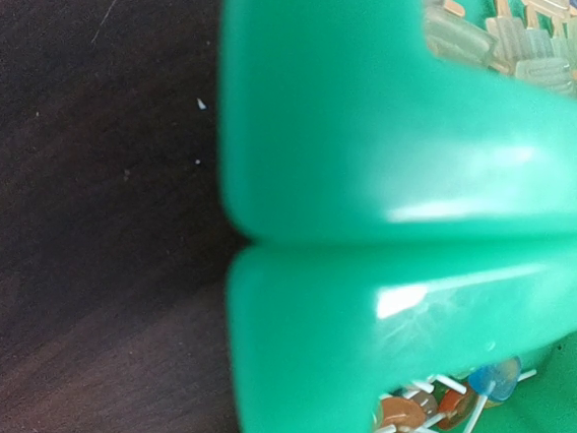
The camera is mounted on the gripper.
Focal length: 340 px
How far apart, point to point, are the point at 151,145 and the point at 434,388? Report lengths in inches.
5.7 inches
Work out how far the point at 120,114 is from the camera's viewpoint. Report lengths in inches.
4.6 inches
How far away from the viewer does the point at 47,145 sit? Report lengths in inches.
4.5 inches
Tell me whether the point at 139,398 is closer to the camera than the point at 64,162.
nope
